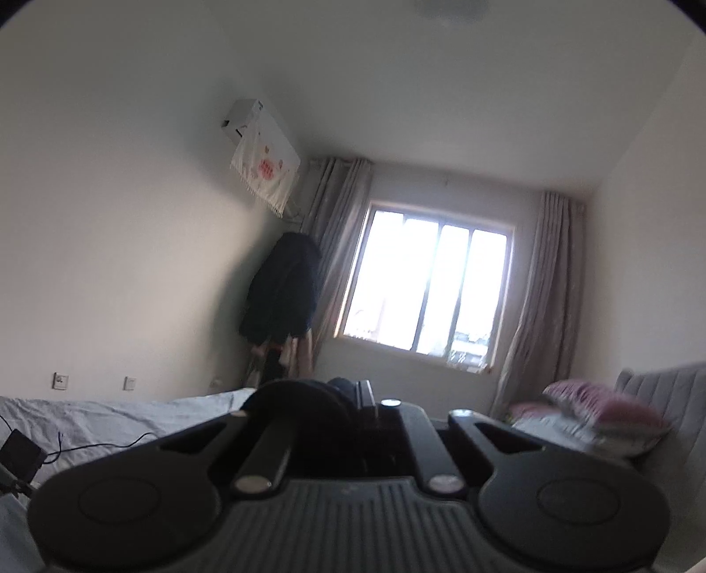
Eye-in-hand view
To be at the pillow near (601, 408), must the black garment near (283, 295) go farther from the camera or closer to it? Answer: closer
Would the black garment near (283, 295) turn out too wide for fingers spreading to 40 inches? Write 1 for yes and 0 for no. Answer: 0
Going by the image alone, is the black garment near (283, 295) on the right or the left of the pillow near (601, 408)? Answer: left
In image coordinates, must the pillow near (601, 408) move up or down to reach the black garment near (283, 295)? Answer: up
